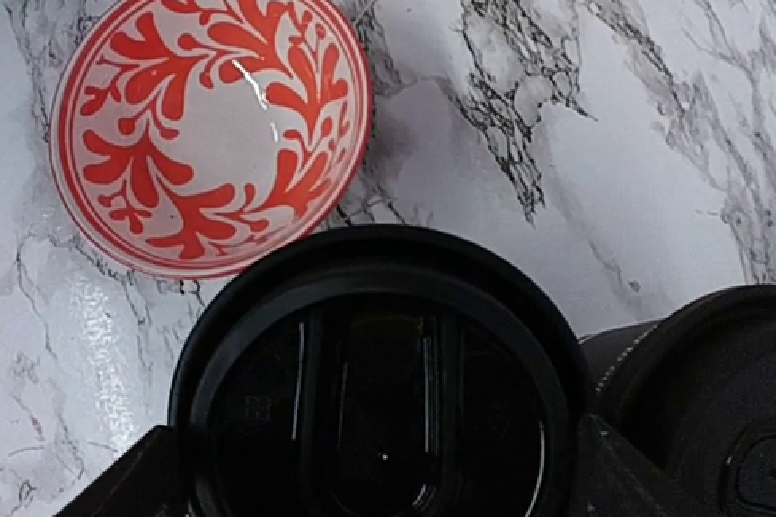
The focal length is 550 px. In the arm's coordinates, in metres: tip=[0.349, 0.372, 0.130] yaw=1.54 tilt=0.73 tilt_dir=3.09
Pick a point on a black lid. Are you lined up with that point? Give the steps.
Black lid: at (376, 406)
Where the gripper would land, going straight down: (377, 454)
Error right in the picture ≈ 0.000 m
Error up in the picture ≈ 0.009 m
Picture right, in the arm's axes = (cos(yaw), sin(yaw)) = (cos(1.54), sin(1.54)) = (0.031, 1.000)
Picture up, in the arm's axes = (-sin(yaw), cos(yaw)) = (-1.000, 0.031)
Move = error right × picture right + error up × picture up = 0.000 × (0.031, 1.000) + 0.009 × (-1.000, 0.031) = (-0.009, 0.000) m
New position = tip + move = (0.349, 0.372) + (-0.009, 0.000) = (0.340, 0.372) m
Length of the move = √((-0.009)² + 0.000²) = 0.009 m
Lined up (within 0.02 m)? 0.009 < 0.02, so yes
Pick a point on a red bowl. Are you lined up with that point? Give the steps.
Red bowl: at (210, 134)
Where the gripper would land, going straight down: (377, 454)
Error right in the picture ≈ -0.064 m
Error up in the picture ≈ 0.101 m
Picture right, in the arm's axes = (cos(yaw), sin(yaw)) = (cos(1.54), sin(1.54)) = (0.031, 1.000)
Picture up, in the arm's axes = (-sin(yaw), cos(yaw)) = (-1.000, 0.031)
Move = error right × picture right + error up × picture up = -0.064 × (0.031, 1.000) + 0.101 × (-1.000, 0.031) = (-0.103, -0.061) m
New position = tip + move = (0.349, 0.372) + (-0.103, -0.061) = (0.246, 0.311) m
Length of the move = √((-0.103)² + (-0.061)²) = 0.120 m
Lined up (within 0.02 m)? 0.120 ≥ 0.02, so no
